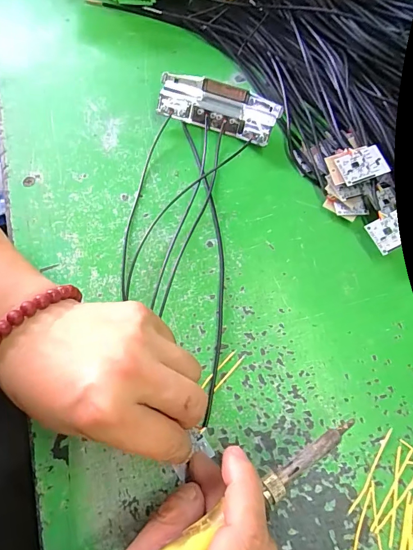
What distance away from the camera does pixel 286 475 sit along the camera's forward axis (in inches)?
7.39

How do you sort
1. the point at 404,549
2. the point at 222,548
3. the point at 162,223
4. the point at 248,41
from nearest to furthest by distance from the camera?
the point at 222,548, the point at 404,549, the point at 162,223, the point at 248,41

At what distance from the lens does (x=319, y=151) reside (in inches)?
11.97

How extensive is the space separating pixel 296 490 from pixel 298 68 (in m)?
0.33

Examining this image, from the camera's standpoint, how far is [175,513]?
18.6cm

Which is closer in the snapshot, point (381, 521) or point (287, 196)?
point (381, 521)

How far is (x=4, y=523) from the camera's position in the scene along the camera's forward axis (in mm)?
225

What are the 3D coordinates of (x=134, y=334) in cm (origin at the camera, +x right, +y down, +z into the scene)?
(-3.6, 3.0, 18.8)

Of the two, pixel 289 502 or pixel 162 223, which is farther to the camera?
pixel 162 223

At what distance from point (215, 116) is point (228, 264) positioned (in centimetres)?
12.9

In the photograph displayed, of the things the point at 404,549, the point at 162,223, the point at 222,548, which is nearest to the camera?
the point at 222,548

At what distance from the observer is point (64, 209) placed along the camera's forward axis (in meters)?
0.29

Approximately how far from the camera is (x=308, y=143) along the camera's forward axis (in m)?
0.31

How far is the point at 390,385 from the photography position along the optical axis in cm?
24.2

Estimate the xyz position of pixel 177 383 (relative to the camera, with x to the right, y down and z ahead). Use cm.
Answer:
(-1.5, 5.4, 18.8)

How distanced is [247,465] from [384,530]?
0.347 ft

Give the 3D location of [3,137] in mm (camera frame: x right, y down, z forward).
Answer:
(-167, -114, 310)

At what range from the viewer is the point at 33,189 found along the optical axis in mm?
294

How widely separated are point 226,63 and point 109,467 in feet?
1.12

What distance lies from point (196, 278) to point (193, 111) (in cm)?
14.6

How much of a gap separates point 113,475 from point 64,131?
264 mm

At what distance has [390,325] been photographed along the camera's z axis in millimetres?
257

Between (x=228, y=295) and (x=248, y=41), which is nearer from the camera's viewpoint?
(x=228, y=295)
